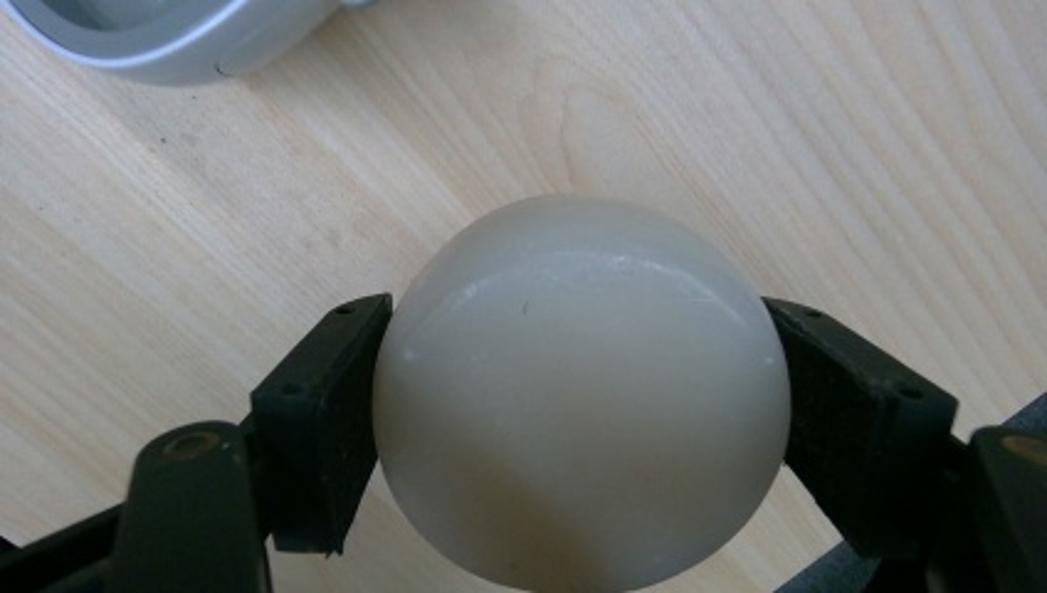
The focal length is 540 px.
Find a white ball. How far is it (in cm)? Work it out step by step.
Position in the image: (583, 376)
Endpoints: (376, 394), (788, 394)
Size in pixels = 788 - 376 = 412 px
Physical size ≈ 6.3 cm
Depth = focal length * physical size / size in pixels = 540 * 6.3 / 412 = 8.3 cm
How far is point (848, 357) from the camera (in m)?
0.077
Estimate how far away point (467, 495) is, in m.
0.083
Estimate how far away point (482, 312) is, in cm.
7.4
